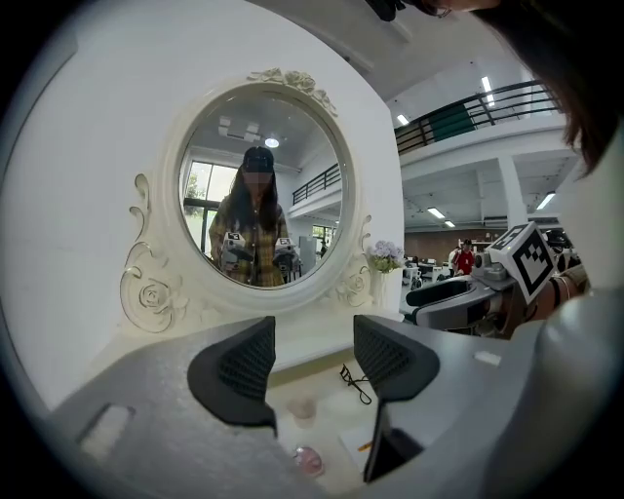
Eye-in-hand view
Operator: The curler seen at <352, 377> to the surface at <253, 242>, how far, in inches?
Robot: Approx. 15.5 inches.
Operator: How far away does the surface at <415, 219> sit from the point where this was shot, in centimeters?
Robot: Approx. 468.0 centimeters.
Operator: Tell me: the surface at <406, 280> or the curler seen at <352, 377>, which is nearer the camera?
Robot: The curler seen at <352, 377>.
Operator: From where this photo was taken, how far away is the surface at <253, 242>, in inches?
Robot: Approx. 13.0 inches.
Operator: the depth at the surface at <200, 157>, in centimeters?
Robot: Approx. 25.1 centimeters.
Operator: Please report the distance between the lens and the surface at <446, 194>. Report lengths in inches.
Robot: Approx. 114.4 inches.
